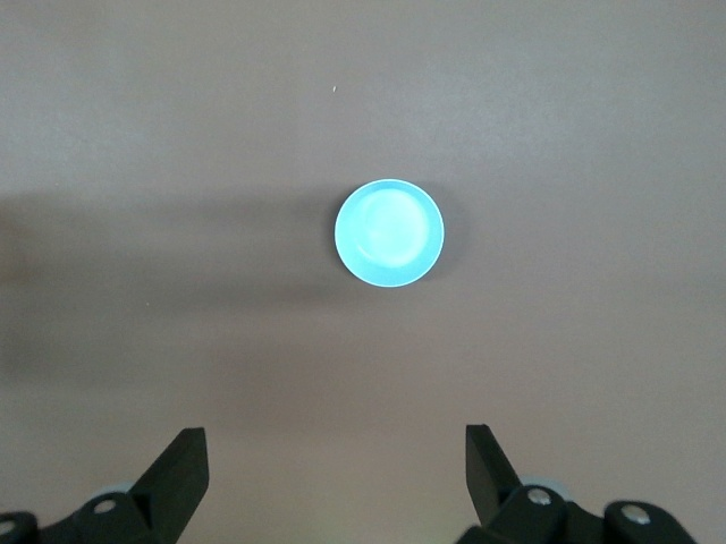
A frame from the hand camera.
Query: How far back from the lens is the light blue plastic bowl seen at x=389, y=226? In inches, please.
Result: Around 20.2in.
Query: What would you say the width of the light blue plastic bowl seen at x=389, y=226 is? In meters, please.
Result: 0.121m or so.
